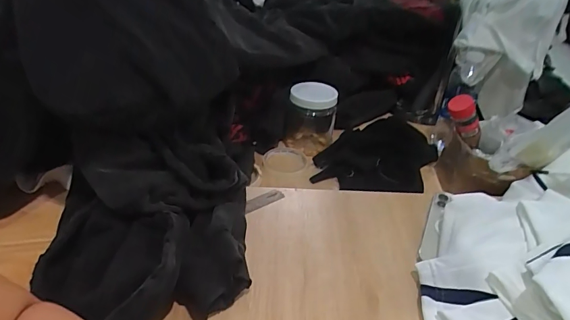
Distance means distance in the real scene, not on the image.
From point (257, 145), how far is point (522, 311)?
0.533m

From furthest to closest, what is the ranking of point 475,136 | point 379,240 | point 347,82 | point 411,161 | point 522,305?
point 347,82, point 411,161, point 475,136, point 379,240, point 522,305

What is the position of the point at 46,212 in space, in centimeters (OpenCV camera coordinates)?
(-36.3, 8.1, 60.7)

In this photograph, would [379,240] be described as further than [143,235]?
Yes

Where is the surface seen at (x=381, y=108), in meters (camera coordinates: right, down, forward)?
(0.240, -0.128, 0.985)

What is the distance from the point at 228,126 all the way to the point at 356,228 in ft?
0.892

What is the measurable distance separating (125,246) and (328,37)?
0.623m

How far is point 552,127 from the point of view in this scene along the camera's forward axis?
1.915ft

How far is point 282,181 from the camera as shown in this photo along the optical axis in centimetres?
72.2

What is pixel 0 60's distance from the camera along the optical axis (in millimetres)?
490

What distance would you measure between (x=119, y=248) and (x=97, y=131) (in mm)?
167

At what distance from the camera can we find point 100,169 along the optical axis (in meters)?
0.542

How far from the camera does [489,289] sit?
1.474 feet

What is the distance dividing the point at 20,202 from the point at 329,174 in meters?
0.520

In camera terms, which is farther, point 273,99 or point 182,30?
point 273,99

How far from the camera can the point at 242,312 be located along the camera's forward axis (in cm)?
45.4

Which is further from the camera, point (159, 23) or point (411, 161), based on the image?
point (411, 161)

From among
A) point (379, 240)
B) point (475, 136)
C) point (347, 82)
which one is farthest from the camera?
point (347, 82)

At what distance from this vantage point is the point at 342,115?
34.46 inches

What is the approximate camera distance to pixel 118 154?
56.1 cm

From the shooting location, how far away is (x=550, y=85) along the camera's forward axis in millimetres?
1079

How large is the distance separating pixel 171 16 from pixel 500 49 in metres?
0.603

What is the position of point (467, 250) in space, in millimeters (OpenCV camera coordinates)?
(224, 112, 489)
